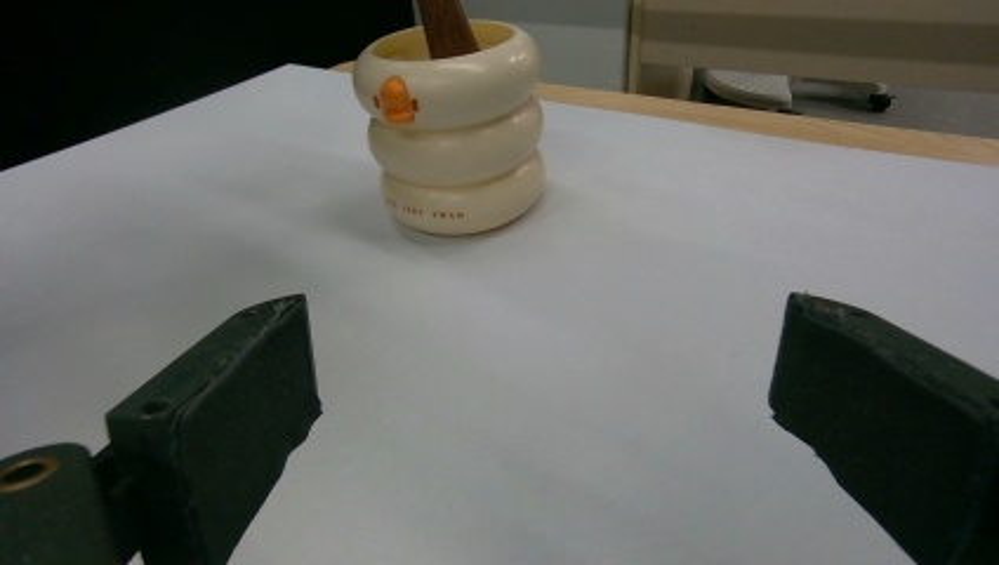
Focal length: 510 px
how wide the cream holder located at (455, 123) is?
Looks like 0.099 m.
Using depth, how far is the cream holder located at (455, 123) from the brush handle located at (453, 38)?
Roughly 0.054 m.
